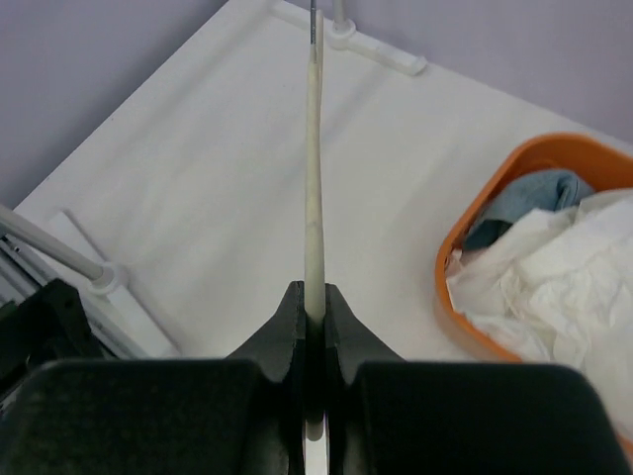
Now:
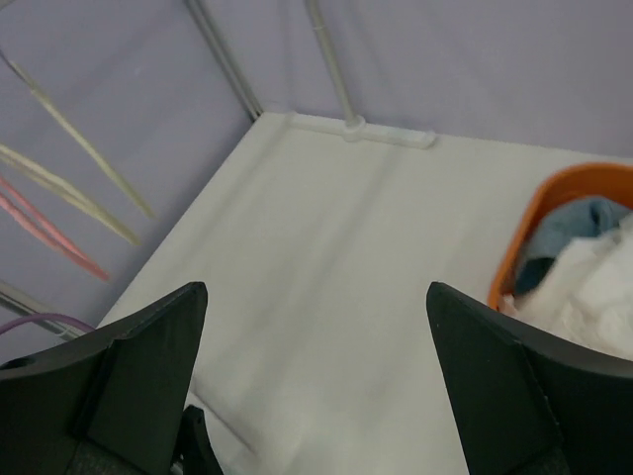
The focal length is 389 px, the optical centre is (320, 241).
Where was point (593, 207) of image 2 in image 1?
[562, 180]
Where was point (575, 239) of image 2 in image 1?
[534, 209]
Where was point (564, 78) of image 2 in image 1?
[575, 32]
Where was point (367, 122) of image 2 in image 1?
[357, 29]
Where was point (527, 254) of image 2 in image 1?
[486, 214]
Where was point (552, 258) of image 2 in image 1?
[509, 223]
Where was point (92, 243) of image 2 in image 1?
[19, 105]
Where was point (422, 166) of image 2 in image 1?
[404, 95]
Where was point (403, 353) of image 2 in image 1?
[344, 283]
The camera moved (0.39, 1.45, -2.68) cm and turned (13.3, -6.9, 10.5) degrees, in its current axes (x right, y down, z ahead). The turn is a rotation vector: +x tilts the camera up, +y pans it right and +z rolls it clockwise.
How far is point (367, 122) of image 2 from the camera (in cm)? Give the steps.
Match in image 1: (357, 29)
Lens distortion: small
Without the rotation = (357, 29) rotated by (-13.3, 6.9, -10.5) degrees = (371, 126)
Disparity in x = 371 − 367 = 4 px, too small to triangulate
Depth ≈ 86.0 cm
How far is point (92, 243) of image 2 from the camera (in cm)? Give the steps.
Match in image 1: (19, 105)
Lens distortion: small
Without the rotation = (19, 105) rotated by (-13.3, 6.9, -10.5) degrees = (87, 252)
Disparity in y = 252 − 243 = 9 px, too small to triangulate
Depth ≈ 77.2 cm
